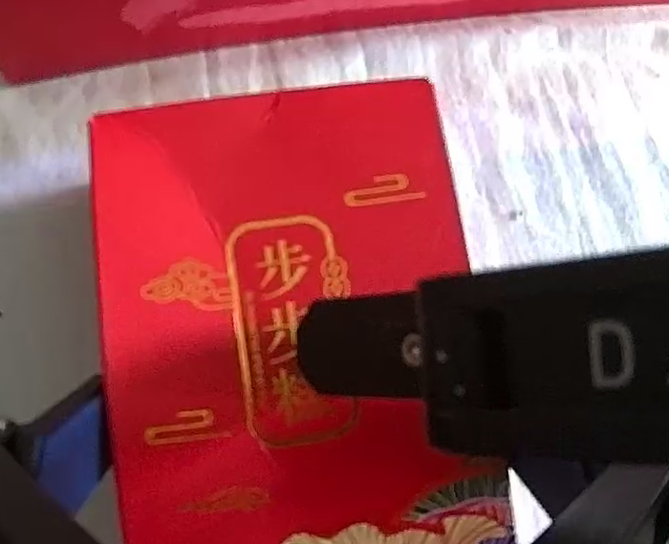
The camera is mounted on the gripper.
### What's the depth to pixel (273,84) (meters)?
0.193 m

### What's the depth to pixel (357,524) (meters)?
0.117 m

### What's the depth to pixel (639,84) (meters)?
0.201 m

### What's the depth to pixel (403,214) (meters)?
0.128 m

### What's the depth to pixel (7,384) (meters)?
0.170 m

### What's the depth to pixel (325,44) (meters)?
0.199 m

